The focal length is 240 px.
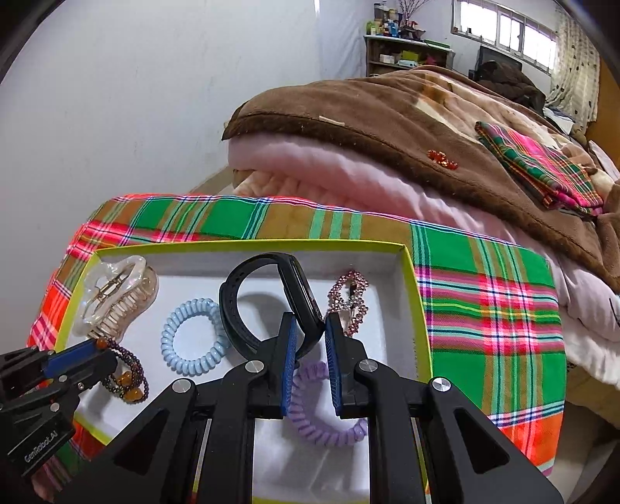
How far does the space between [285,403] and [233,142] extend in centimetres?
43.0

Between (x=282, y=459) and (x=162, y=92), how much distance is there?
1.047 meters

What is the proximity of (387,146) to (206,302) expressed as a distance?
28.7 cm

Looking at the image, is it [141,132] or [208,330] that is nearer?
[208,330]

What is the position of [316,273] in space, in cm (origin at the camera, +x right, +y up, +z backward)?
(0.5, -0.9, -16.6)

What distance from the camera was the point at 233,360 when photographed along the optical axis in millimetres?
134

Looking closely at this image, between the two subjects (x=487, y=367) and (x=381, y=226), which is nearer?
(x=487, y=367)

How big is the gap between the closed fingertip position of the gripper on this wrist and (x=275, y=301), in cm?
3.9

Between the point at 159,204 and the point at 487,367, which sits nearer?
the point at 487,367

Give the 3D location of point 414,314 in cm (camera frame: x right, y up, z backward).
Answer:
(5.8, -3.0, -12.1)

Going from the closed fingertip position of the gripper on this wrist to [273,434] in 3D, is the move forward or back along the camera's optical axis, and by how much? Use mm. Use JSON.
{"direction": "back", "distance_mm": 22}

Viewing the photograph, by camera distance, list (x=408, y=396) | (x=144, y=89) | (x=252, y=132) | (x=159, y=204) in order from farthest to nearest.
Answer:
1. (x=144, y=89)
2. (x=252, y=132)
3. (x=159, y=204)
4. (x=408, y=396)

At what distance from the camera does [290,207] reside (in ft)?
0.682

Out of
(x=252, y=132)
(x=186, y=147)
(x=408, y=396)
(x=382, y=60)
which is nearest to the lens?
(x=408, y=396)

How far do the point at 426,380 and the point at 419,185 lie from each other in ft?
0.854

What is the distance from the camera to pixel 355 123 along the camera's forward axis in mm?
306

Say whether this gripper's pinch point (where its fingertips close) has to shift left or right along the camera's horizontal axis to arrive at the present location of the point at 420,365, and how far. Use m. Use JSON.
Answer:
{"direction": "right", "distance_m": 0.056}

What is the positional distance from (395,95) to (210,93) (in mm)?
803

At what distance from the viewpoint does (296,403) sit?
0.371 ft

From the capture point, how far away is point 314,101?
333 millimetres

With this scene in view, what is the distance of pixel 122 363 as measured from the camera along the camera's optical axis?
124mm

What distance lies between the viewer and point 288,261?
0.441 ft

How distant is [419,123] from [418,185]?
7.23 inches

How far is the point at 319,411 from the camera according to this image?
11.4 centimetres

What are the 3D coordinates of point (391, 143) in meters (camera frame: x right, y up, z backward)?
(0.116, 0.163, -0.292)

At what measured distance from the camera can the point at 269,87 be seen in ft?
3.262

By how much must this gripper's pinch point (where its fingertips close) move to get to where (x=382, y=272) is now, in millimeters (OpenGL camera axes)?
(48, 28, -25)
